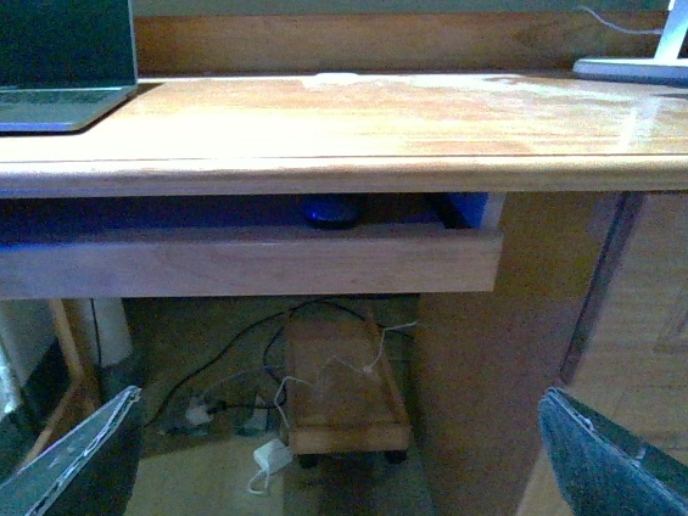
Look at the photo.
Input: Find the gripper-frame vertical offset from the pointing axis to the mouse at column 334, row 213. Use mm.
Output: down 57 millimeters
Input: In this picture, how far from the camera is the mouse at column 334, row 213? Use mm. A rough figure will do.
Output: 360 millimeters
